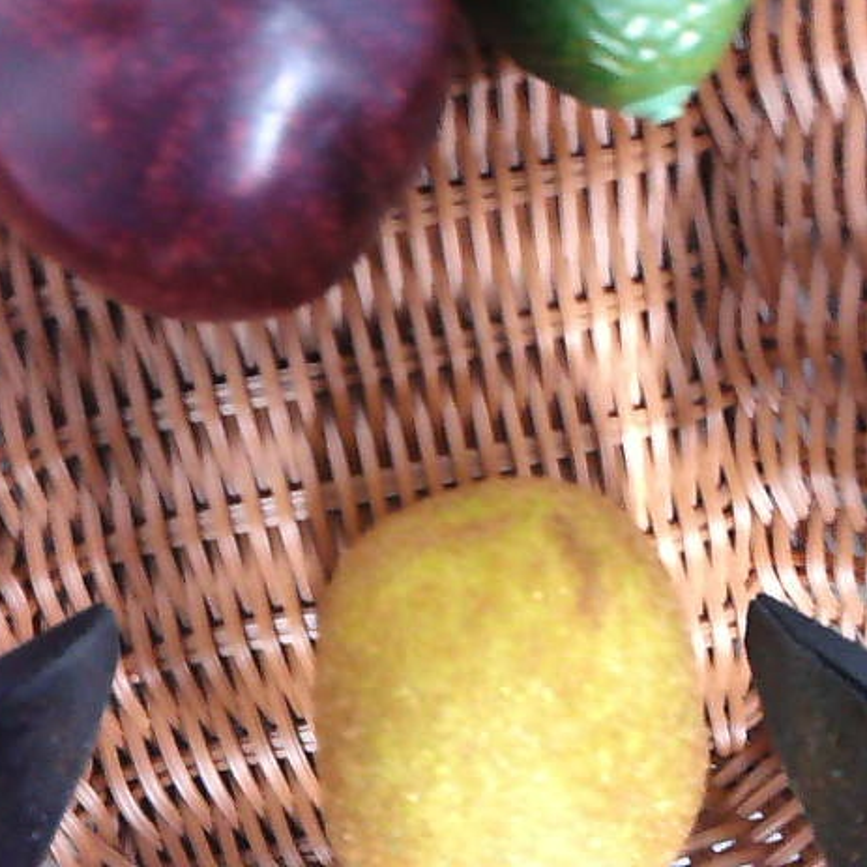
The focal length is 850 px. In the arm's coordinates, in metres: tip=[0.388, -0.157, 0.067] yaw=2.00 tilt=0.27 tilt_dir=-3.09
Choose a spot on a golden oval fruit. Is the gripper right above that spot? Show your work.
Golden oval fruit: at (506, 690)
Going straight down, the gripper lands at: (442, 622)
Error right in the picture ≈ 0.006 m
Error up in the picture ≈ -0.003 m
Picture right, in the arm's axes = (cos(yaw), sin(yaw)) = (cos(2.00), sin(2.00)) = (-0.416, 0.909)
Picture up, in the arm's axes = (-sin(yaw), cos(yaw)) = (-0.909, -0.416)
Move = error right * picture right + error up * picture up = 0.006 * (-0.416, 0.909) + (-0.003) * (-0.909, -0.416) = (0.000, 0.007) m
New position = tip + move = (0.388, -0.157) + (0.000, 0.007) = (0.388, -0.150) m
Length of the move = sqrt(0.000^2 + 0.007^2) = 0.007 m
Lined up (within 0.02 m)? 0.007 < 0.02, so yes
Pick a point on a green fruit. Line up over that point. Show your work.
Green fruit: at (618, 25)
Going straight down, the gripper lands at: (442, 622)
Error right in the picture ≈ 0.021 m
Error up in the picture ≈ 0.079 m
Picture right, in the arm's axes = (cos(yaw), sin(yaw)) = (cos(2.00), sin(2.00)) = (-0.416, 0.909)
Picture up, in the arm's axes = (-sin(yaw), cos(yaw)) = (-0.909, -0.416)
Move = error right * picture right + error up * picture up = 0.021 * (-0.416, 0.909) + 0.079 * (-0.909, -0.416) = (-0.081, -0.014) m
New position = tip + move = (0.388, -0.157) + (-0.081, -0.014) = (0.307, -0.171) m
Length of the move = sqrt((-0.081)^2 + (-0.014)^2) = 0.082 m
Lined up to begin with (within 0.02 m)? 0.082 >= 0.02, so no
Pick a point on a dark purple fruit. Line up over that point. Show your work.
Dark purple fruit: at (178, 118)
Going straight down, the gripper lands at: (442, 622)
Error right in the picture ≈ -0.028 m
Error up in the picture ≈ 0.063 m
Picture right, in the arm's axes = (cos(yaw), sin(yaw)) = (cos(2.00), sin(2.00)) = (-0.416, 0.909)
Picture up, in the arm's axes = (-sin(yaw), cos(yaw)) = (-0.909, -0.416)
Move = error right * picture right + error up * picture up = -0.028 * (-0.416, 0.909) + 0.063 * (-0.909, -0.416) = (-0.046, -0.052) m
New position = tip + move = (0.388, -0.157) + (-0.046, -0.052) = (0.342, -0.209) m
Length of the move = sqrt((-0.046)^2 + (-0.052)^2) = 0.069 m
Lined up to begin with (within 0.02 m)? 0.069 >= 0.02, so no
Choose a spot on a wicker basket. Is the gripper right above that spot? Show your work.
Wicker basket: at (572, 343)
Going straight down, the gripper lands at: (442, 622)
Error right in the picture ≈ 0.027 m
Error up in the picture ≈ 0.040 m
Picture right, in the arm's axes = (cos(yaw), sin(yaw)) = (cos(2.00), sin(2.00)) = (-0.416, 0.909)
Picture up, in the arm's axes = (-sin(yaw), cos(yaw)) = (-0.909, -0.416)
Move = error right * picture right + error up * picture up = 0.027 * (-0.416, 0.909) + 0.040 * (-0.909, -0.416) = (-0.048, 0.008) m
New position = tip + move = (0.388, -0.157) + (-0.048, 0.008) = (0.340, -0.149) m
Length of the move = sqrt((-0.048)^2 + 0.008^2) = 0.049 m
Lined up (within 0.02 m)? 0.049 >= 0.02, so no
